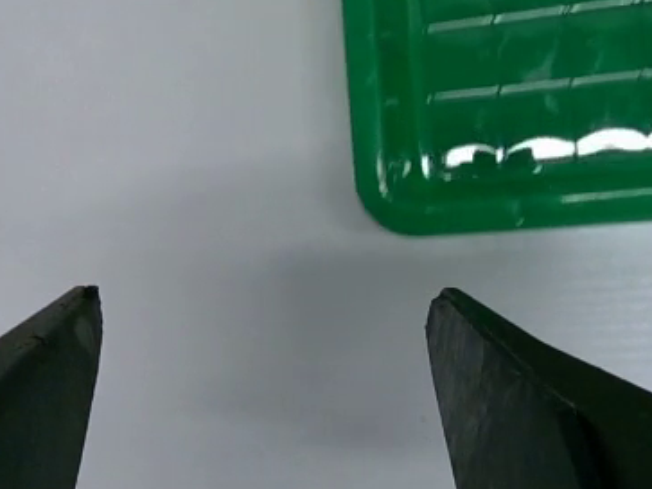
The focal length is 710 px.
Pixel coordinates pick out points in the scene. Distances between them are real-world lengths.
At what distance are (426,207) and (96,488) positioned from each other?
205mm

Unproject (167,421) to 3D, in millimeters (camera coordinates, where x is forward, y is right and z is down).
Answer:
(309, -69, 77)

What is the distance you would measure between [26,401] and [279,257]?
193 mm

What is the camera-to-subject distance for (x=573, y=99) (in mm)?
264

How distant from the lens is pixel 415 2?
27.3 centimetres

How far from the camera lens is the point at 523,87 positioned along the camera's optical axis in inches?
10.52

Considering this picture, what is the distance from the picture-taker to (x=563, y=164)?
10.49 inches

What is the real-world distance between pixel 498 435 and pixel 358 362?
0.18 m

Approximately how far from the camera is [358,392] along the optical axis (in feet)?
0.95

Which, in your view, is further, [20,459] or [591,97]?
[591,97]

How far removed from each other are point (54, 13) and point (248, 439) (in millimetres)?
207

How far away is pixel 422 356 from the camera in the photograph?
283 millimetres

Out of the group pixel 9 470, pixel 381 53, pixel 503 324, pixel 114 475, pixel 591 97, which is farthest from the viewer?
pixel 114 475

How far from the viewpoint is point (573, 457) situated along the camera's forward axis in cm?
8.3

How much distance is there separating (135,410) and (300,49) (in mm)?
172

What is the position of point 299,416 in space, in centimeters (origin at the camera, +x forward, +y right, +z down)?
(29.6, -1.2, 7.0)

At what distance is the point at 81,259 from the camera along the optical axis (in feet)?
1.02

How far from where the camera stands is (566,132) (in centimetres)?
26.5

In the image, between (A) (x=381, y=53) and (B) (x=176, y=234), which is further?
(B) (x=176, y=234)

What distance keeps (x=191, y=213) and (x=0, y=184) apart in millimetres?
97

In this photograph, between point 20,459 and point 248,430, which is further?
point 248,430

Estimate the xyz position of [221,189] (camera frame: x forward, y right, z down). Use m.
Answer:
(0.296, -0.044, -0.023)

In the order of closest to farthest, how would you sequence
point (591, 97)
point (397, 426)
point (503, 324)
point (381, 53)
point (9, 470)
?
point (9, 470), point (503, 324), point (381, 53), point (591, 97), point (397, 426)
